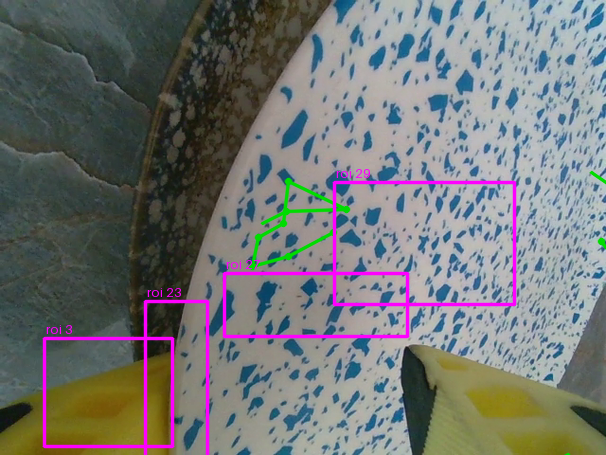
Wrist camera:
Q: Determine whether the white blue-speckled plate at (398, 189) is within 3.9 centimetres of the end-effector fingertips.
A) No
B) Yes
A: A
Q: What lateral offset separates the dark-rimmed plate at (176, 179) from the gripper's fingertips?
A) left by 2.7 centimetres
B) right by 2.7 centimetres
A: A
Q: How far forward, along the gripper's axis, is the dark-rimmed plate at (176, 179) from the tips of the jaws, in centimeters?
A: 0.6 centimetres.
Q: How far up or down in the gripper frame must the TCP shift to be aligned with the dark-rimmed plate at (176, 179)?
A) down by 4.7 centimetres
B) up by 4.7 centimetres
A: B
